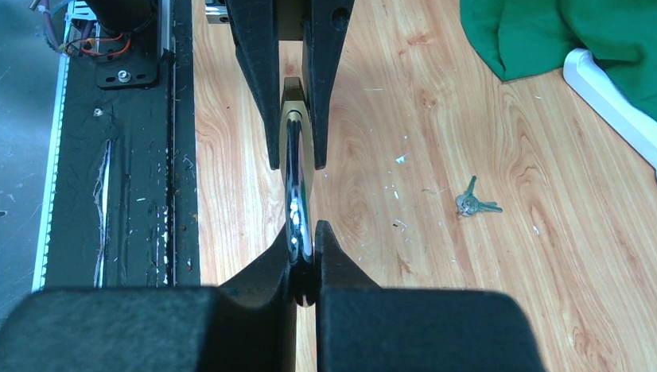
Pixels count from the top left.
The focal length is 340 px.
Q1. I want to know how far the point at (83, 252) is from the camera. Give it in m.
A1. 0.338

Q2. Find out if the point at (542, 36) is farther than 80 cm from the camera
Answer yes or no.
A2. no

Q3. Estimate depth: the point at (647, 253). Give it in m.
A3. 0.358

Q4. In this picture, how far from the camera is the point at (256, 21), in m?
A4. 0.140

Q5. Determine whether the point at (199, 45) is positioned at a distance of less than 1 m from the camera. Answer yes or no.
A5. yes

